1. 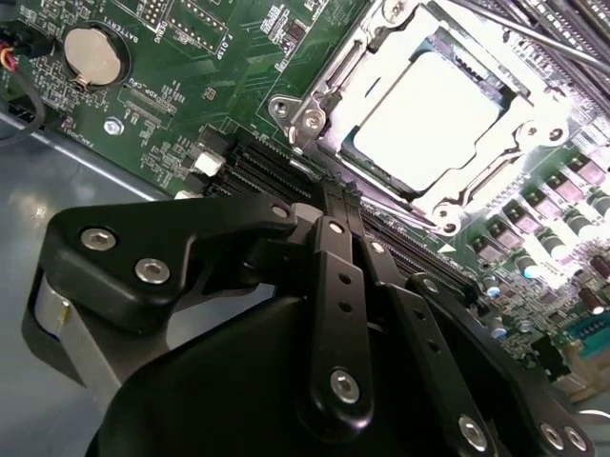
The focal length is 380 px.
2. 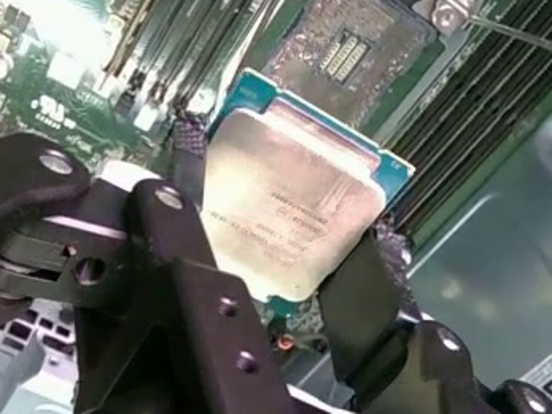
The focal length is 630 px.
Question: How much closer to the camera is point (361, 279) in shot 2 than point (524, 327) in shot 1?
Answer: 2.4 inches

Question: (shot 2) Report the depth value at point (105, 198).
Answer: about 4.4 inches

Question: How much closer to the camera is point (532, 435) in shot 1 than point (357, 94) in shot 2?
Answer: 7.9 inches

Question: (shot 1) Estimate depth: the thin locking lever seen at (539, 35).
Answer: about 5.0 inches

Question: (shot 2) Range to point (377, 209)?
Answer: about 5.8 inches

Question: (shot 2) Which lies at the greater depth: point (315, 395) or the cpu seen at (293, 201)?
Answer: point (315, 395)

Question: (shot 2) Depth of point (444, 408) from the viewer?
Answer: about 3.7 inches

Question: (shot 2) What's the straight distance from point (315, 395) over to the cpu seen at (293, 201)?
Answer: about 8.6 inches

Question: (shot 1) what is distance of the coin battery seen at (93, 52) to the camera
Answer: about 5.3 inches

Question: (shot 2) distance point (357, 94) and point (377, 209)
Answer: about 5.4 inches

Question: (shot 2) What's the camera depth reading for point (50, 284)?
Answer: about 3.9 inches

